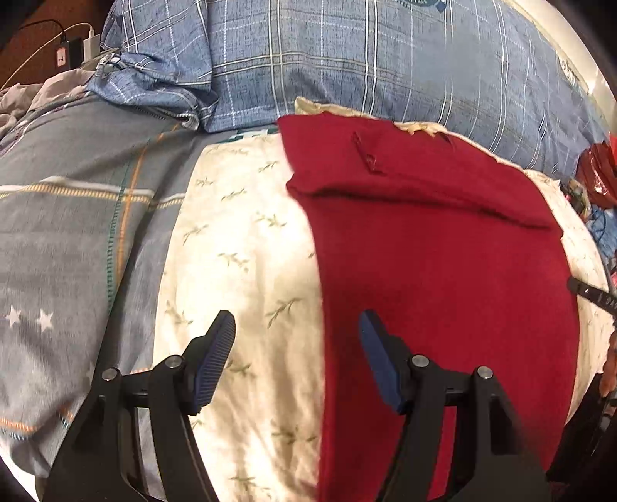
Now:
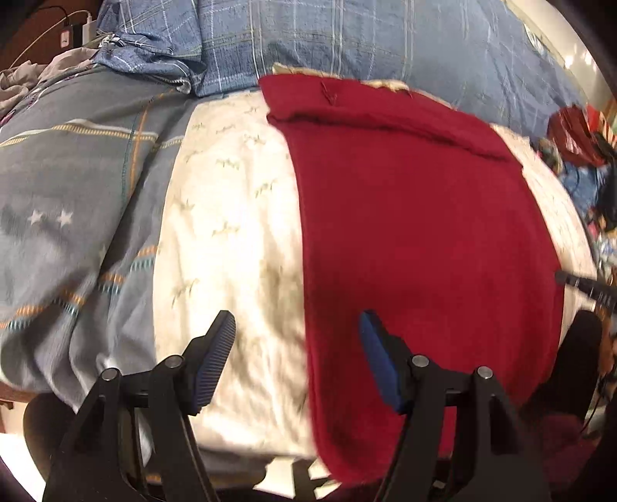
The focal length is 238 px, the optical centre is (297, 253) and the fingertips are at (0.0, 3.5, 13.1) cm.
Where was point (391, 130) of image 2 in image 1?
[436, 203]
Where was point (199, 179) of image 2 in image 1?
[200, 262]
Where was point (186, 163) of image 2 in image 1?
[185, 243]
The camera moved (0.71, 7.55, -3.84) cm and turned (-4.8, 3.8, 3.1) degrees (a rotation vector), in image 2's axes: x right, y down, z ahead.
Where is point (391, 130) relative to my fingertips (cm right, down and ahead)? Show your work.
Match in image 1: (436, 203)
Lens distortion: too large to triangulate
Depth ≈ 23.3 cm
Right of the camera ≈ 10.8 cm
Down from the camera ≈ -14.1 cm
Offset = (right, down, depth) − fingertips = (10.8, -14.1, 23.3) − (0.0, 3.5, 13.1) = (10.8, -17.6, 10.2) cm
Between the fingers? no
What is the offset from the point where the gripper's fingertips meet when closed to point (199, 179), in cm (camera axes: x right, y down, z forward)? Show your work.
Match in image 1: (200, 262)
Lens distortion: too large to triangulate
Depth ≈ 19.6 cm
Right of the camera ≈ -8.9 cm
Down from the camera ≈ -6.7 cm
Offset = (right, down, depth) − fingertips = (-8.9, -6.7, 19.6) − (0.0, 3.5, 13.1) = (-8.9, -10.2, 6.5) cm
Between the fingers? no
